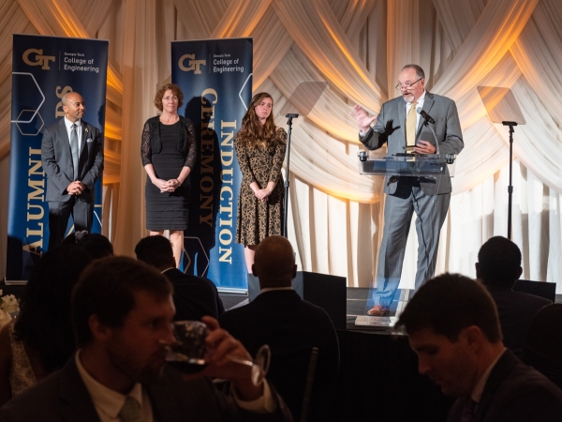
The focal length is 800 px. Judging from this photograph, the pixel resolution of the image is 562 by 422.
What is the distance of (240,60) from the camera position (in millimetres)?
7297

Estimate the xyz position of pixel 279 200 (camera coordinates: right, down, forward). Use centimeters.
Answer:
(-1, -9, 677)

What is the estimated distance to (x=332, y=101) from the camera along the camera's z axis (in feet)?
25.8

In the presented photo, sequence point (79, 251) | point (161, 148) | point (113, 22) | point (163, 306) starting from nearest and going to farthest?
point (163, 306) < point (79, 251) < point (161, 148) < point (113, 22)

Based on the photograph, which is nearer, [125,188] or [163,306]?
[163,306]

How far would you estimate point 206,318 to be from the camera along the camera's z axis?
1570mm

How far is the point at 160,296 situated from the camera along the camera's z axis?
1.61 m

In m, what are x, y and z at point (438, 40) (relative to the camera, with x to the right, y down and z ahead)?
(1.56, -1.68, 7.91)

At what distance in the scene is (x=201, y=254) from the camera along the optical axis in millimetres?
7419

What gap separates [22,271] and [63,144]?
1.27 meters

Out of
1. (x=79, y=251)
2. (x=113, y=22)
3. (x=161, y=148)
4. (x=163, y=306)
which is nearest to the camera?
(x=163, y=306)

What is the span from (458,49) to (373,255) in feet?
7.10

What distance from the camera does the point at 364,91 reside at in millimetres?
7772

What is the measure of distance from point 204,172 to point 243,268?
96 centimetres

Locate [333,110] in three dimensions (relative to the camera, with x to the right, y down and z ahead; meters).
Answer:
(0.52, -0.99, 7.86)

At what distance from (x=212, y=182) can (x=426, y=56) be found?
2474 mm

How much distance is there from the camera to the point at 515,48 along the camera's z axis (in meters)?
7.63

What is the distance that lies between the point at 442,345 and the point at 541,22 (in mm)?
6566

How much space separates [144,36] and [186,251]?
7.41 feet

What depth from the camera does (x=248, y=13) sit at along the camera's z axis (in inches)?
311

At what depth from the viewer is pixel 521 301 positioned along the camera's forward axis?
11.1 ft

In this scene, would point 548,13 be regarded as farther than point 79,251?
Yes

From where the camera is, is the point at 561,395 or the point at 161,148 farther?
the point at 161,148
